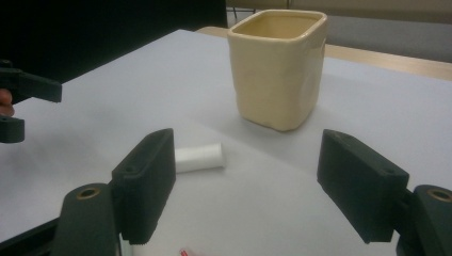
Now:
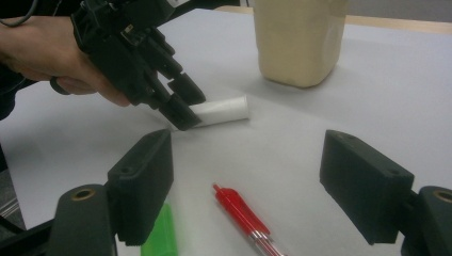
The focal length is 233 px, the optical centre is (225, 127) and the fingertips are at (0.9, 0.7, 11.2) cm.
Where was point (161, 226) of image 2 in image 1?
out of view
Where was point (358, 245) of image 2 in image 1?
out of view
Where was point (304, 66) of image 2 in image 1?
[282, 112]
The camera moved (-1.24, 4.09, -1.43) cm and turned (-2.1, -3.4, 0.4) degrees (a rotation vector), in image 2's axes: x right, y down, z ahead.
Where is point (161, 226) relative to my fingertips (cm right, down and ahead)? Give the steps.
In image 1: out of view, so can't triangulate
Depth ≈ 16.5 cm
Right of the camera = (x - centre x) · depth / focal length = (161 - 225) · 16.5 / 233 = -4.5 cm
Down from the camera = (y - centre y) · depth / focal length = (226 - 127) · 16.5 / 233 = 7.0 cm
From the fingertips = (right, down, depth) - fingertips = (-4.5, 7.0, 16.5) - (0.9, 0.7, 11.2) = (-5.4, 6.3, 5.3) cm
Between the fingers? no
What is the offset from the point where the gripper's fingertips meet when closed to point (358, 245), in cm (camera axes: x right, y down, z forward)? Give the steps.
In image 1: out of view, so can't triangulate
Depth ≈ 14.8 cm
Right of the camera ≈ 8.6 cm
Down from the camera ≈ 7.6 cm
From the fingertips = (right, down, depth) - fingertips = (8.6, 7.6, 14.8) - (0.9, 0.7, 11.2) = (7.7, 6.9, 3.6) cm
Between the fingers? no
